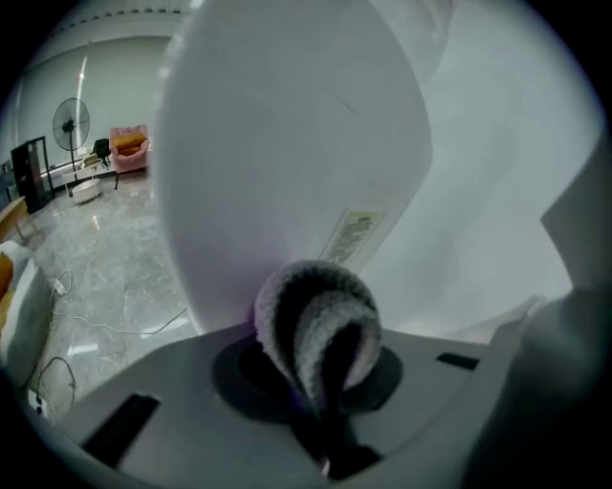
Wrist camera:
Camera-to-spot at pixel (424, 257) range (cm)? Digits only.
38.9
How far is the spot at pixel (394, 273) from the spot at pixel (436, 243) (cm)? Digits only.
18.0
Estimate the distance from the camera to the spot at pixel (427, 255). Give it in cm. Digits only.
37.9
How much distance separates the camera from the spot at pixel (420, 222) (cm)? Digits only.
38.2
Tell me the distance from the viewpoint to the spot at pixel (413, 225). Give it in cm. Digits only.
40.0
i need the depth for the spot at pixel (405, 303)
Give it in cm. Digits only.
45.0
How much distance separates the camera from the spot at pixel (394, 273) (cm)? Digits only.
47.1
